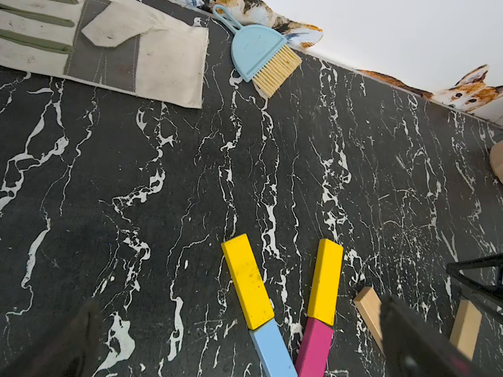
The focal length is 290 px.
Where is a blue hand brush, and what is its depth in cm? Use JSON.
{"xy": [264, 60], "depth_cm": 44.3}
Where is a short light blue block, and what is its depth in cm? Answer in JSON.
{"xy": [267, 339], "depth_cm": 30.0}
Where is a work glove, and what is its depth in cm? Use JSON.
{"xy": [137, 52], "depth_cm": 36.9}
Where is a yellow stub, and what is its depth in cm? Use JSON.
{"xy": [247, 280], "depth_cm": 31.4}
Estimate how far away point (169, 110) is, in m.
0.36
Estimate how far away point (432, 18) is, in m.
0.46
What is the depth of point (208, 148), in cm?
36.6
